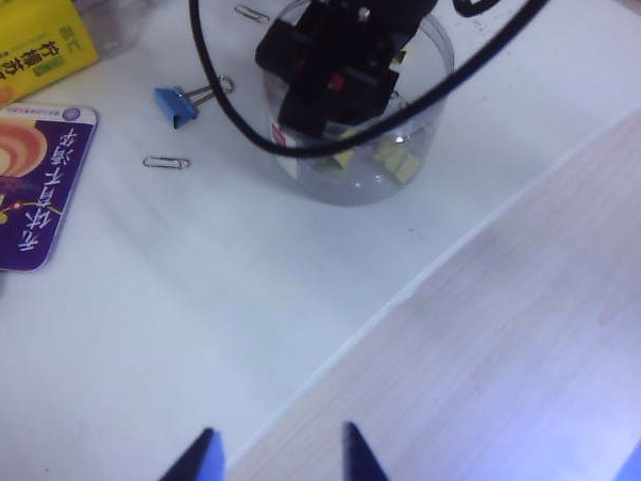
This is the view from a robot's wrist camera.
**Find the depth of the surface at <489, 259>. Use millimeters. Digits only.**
336

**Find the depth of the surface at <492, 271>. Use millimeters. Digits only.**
332

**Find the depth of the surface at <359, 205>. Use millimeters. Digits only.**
284

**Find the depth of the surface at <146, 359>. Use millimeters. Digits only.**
245

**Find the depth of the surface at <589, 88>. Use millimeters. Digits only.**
326

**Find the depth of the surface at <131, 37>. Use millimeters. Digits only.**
338

